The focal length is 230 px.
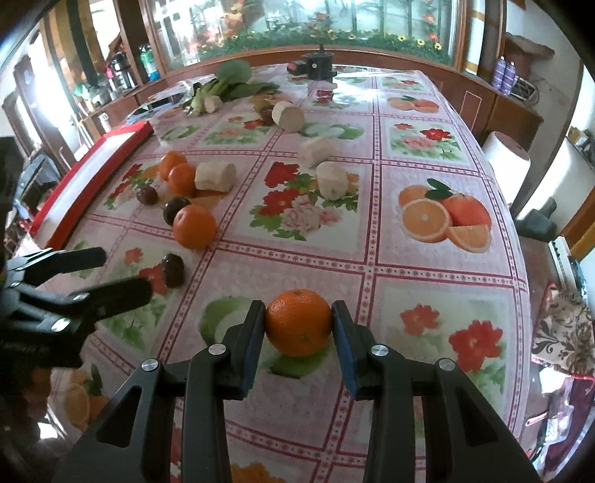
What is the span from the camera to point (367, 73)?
0.400 m

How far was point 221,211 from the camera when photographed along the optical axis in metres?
0.197

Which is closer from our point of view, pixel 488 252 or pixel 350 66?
pixel 488 252

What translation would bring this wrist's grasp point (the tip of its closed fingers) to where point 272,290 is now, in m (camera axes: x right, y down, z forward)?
(-0.017, -0.008, 0.022)

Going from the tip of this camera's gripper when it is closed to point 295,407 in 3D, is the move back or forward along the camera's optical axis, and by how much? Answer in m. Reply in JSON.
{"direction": "back", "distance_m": 0.022}

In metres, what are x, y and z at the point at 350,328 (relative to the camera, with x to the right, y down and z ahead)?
(0.023, 0.034, 0.092)

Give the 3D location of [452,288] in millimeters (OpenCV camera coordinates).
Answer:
(105, 27, 125)

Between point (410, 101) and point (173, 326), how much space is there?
437 millimetres

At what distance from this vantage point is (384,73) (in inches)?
15.51

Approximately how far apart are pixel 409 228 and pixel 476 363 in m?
0.111

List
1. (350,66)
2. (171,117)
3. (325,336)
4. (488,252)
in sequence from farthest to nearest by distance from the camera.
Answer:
(350,66), (171,117), (488,252), (325,336)

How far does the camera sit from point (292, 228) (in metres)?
0.178

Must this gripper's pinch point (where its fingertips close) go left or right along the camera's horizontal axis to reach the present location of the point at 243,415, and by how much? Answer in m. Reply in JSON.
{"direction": "left", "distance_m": 0.032}

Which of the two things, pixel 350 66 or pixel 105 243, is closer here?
pixel 105 243

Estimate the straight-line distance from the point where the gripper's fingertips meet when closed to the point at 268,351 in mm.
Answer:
32

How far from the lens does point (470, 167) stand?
182 mm

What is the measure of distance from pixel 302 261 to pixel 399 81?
45.8 centimetres

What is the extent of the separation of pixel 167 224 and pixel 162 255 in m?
0.036

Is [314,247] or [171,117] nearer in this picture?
[314,247]

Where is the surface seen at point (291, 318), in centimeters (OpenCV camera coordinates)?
(-0.2, 3.4, 10.5)

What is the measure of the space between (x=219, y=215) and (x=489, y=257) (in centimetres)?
22.8

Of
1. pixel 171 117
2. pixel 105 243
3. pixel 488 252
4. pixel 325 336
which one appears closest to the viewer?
pixel 325 336

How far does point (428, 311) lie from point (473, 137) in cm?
27.7

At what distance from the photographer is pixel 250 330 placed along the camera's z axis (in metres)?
0.091

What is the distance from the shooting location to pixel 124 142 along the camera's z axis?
0.273 metres

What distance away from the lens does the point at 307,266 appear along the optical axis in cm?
15.8

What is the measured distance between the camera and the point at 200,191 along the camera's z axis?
0.216 meters
